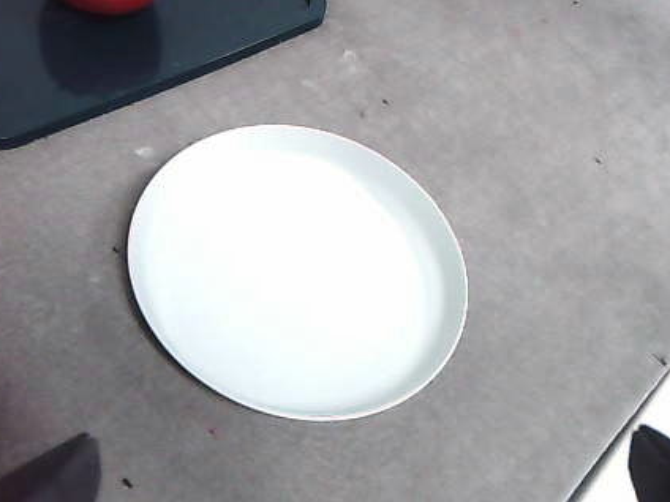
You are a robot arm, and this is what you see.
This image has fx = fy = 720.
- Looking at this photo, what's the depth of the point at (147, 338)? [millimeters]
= 361
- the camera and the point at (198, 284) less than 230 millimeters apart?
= No
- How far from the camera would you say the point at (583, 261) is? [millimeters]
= 474
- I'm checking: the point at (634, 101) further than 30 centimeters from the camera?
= Yes
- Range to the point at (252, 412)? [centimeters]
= 35.5
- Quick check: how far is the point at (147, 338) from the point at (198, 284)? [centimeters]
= 3.9
